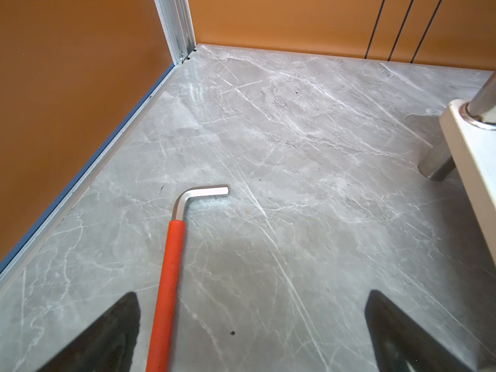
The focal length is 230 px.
[request] Moving forward 60 mm along where it's aimed, does the hand stay short of the orange-handled hex key? Reply YES or NO.
[reply] NO
[request] wrist view, fingers at the orange-handled hex key, up or down?
[reply] down
[request] The orange-handled hex key sideways from the fingers: how far? I need it in mm.
[reply] 61 mm left
